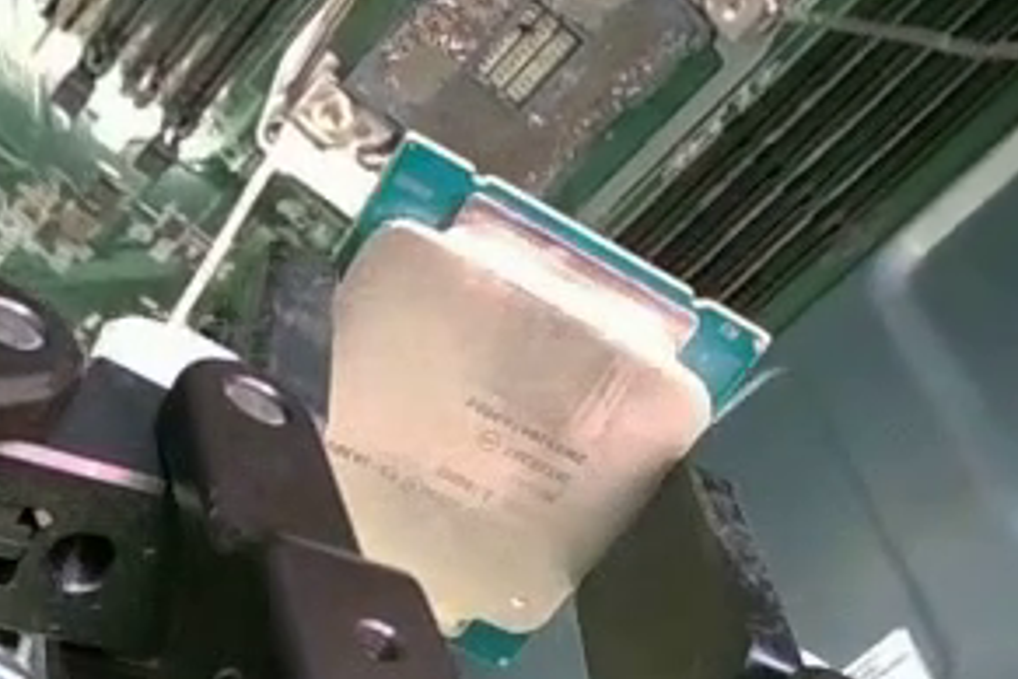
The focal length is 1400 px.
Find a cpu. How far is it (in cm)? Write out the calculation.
Pixel: (502, 411)
Endpoints: (331, 323), (642, 505)
Apparent span = √((642 - 331)² + (505 - 323)²) = 360 px
Real span ≈ 4.0 cm
Depth = focal length × real span / apparent span = 1400 × 4.0 / 360 = 15.6 cm
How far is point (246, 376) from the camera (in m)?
0.115
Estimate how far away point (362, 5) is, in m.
0.280
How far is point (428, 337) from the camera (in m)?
0.141
